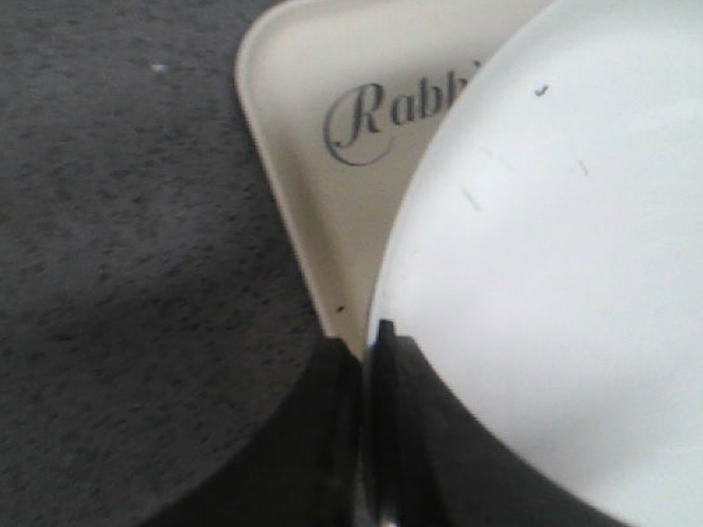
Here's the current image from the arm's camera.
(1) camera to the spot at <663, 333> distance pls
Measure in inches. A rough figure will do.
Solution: Roughly 7in.
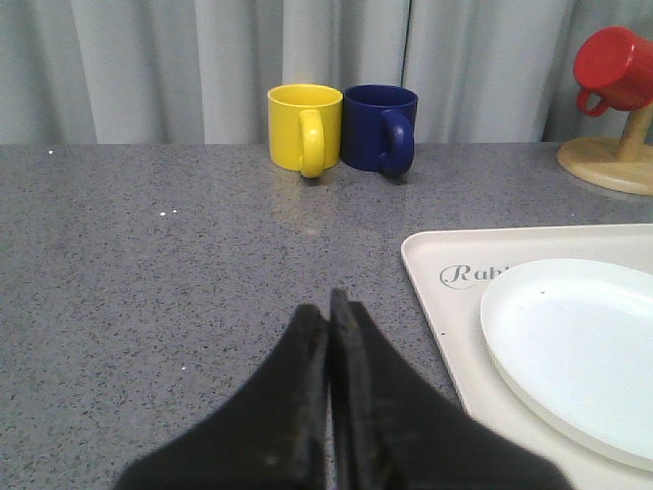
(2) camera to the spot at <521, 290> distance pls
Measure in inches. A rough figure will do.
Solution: Roughly 15in.
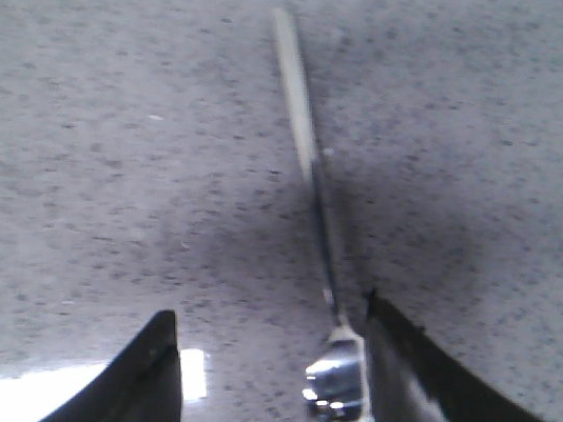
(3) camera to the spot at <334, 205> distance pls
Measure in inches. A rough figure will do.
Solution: Roughly 9in.
